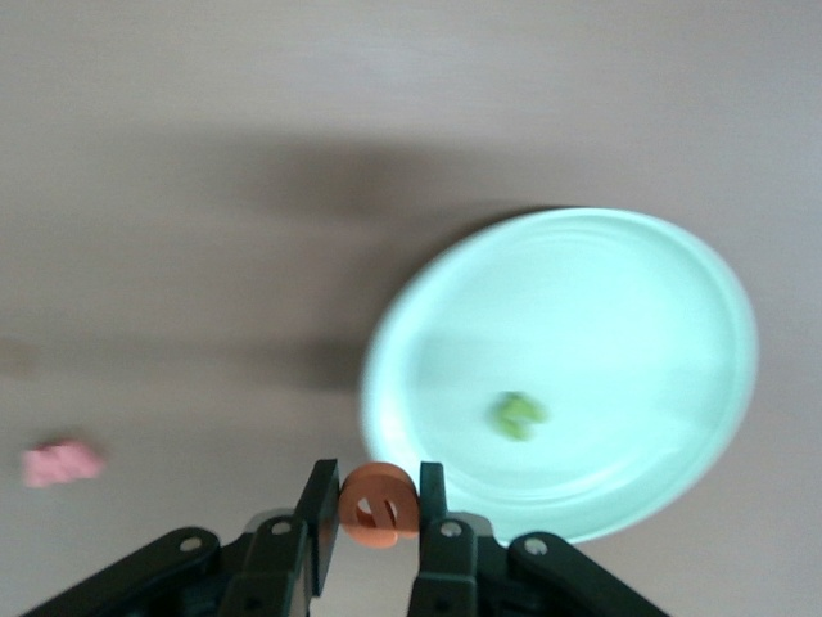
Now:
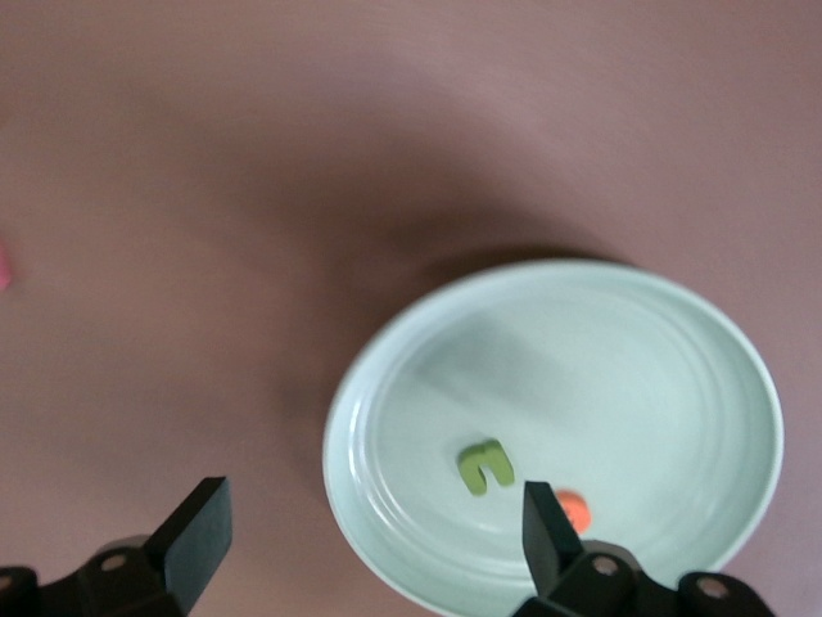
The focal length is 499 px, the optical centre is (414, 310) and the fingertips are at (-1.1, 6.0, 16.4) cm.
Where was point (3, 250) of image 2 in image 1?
[87, 444]
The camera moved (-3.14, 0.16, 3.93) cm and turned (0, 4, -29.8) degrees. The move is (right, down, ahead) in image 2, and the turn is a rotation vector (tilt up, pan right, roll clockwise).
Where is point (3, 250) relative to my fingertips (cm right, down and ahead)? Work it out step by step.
Same point in image 1: (87, 444)
Lens distortion: small, but the point shifts too little to triangulate reliably
Depth by eye: about 22.5 cm
Right of the camera: about -18.8 cm
Down from the camera: about -2.7 cm
From the fingertips = (right, down, depth) - fingertips = (-18.8, -2.7, 22.5) - (-1.1, 6.0, 16.4) = (-17.7, -8.7, 6.1) cm
Between the fingers? no
